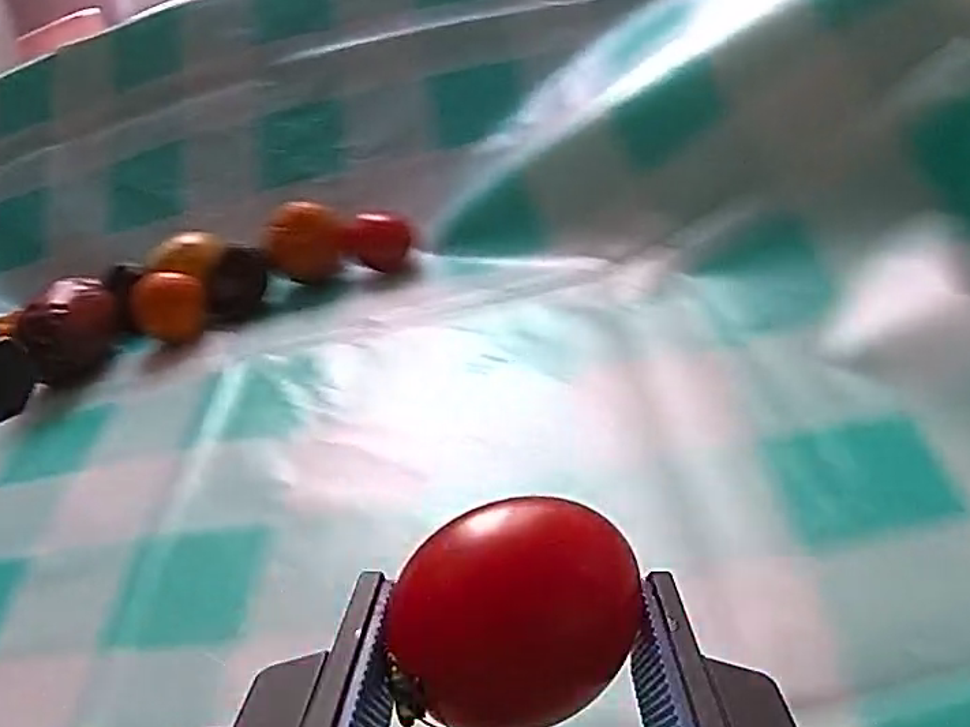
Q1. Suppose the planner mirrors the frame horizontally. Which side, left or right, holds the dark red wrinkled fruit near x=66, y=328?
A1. right

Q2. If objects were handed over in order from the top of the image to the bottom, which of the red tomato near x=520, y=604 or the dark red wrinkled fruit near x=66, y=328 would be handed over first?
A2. the dark red wrinkled fruit

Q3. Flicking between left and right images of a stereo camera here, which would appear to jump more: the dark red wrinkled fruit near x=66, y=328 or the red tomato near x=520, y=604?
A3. the red tomato

